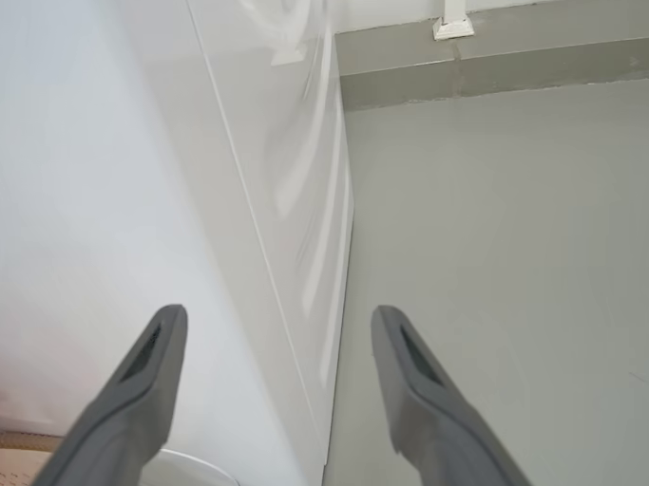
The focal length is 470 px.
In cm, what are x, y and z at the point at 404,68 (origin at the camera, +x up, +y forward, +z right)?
(30.8, 84.9, 13.9)

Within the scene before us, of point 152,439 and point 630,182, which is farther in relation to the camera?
point 630,182

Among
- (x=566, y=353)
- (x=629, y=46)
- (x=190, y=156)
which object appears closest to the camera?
(x=190, y=156)

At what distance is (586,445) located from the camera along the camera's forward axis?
40.0cm

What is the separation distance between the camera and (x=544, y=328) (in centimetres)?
49.1

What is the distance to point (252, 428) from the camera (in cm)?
25.9

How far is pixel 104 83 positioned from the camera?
0.126 metres

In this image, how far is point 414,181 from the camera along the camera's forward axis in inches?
27.84

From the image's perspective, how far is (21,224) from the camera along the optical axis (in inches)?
6.63

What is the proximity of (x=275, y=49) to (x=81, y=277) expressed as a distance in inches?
6.50

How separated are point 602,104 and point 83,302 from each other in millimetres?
839

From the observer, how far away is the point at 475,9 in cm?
99.2

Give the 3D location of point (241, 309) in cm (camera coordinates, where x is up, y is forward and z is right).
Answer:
(-3.0, 20.1, -3.6)

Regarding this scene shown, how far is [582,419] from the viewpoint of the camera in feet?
1.368

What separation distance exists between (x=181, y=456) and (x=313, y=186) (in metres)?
0.215

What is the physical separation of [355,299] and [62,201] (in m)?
0.421

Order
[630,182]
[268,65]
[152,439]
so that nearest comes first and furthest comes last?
[152,439]
[268,65]
[630,182]

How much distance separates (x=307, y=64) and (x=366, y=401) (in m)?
0.309

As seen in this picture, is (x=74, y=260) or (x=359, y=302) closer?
(x=74, y=260)

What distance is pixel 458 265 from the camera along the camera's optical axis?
1.872 ft

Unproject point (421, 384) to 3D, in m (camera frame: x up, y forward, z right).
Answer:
(-0.025, 0.085, 0.017)

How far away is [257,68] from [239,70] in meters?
0.028
